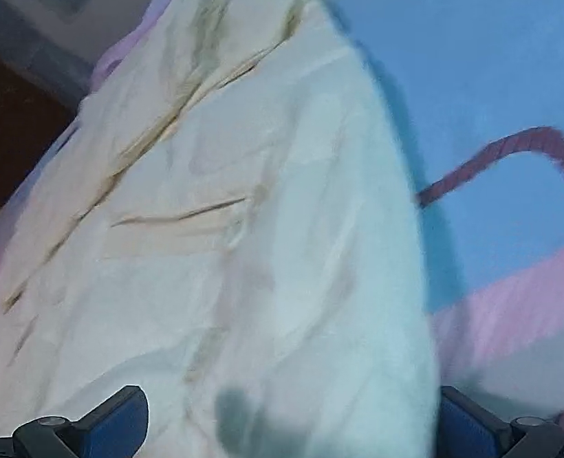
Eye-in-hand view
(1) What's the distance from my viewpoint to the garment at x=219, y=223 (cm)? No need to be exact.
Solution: That's 26 centimetres.
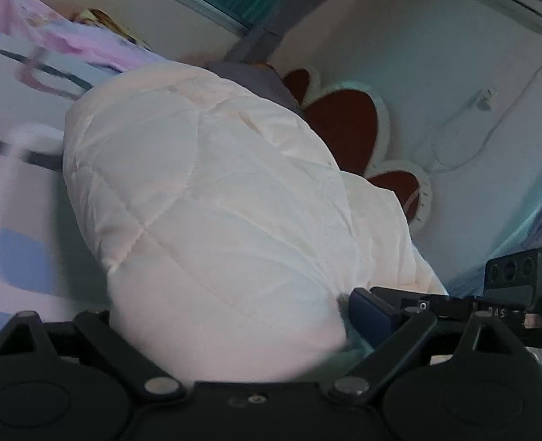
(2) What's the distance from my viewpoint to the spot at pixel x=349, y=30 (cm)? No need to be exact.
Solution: That's 184 centimetres.
